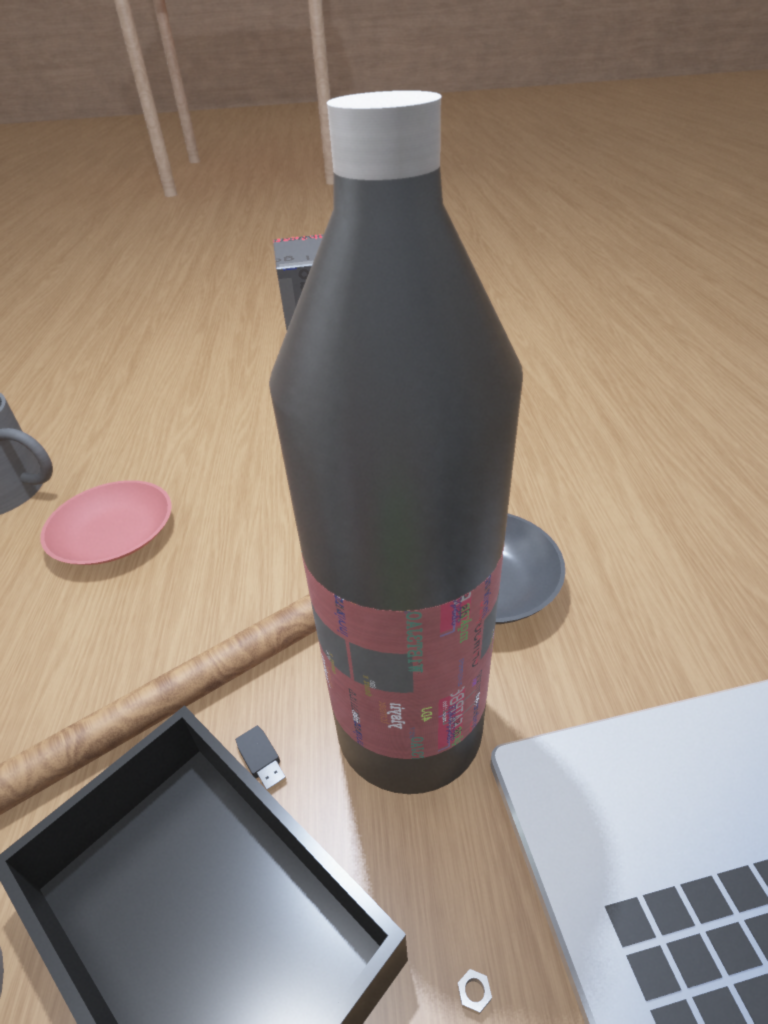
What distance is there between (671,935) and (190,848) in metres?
0.23

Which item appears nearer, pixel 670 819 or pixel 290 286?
pixel 670 819

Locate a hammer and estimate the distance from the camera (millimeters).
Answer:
(150, 704), 352 millimeters

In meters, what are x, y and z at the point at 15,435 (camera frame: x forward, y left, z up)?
(0.499, 0.307, 0.064)

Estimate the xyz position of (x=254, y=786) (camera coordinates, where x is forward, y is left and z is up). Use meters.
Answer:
(0.294, 0.064, -0.135)

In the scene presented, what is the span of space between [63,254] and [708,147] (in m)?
1.54

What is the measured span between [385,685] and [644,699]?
193 millimetres

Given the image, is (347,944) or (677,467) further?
(677,467)

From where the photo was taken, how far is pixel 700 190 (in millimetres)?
1216

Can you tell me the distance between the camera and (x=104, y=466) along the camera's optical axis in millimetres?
580

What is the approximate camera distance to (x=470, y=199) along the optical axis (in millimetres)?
1251

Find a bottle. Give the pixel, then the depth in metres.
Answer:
(398, 451), 0.179 metres

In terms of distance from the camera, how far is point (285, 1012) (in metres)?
0.26

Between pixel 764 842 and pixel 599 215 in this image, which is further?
pixel 599 215

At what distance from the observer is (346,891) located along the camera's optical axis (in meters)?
0.26

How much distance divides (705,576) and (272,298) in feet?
2.31

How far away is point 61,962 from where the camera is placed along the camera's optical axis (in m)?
0.24

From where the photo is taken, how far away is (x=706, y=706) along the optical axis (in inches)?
13.61

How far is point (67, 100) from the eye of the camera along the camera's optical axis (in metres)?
2.49
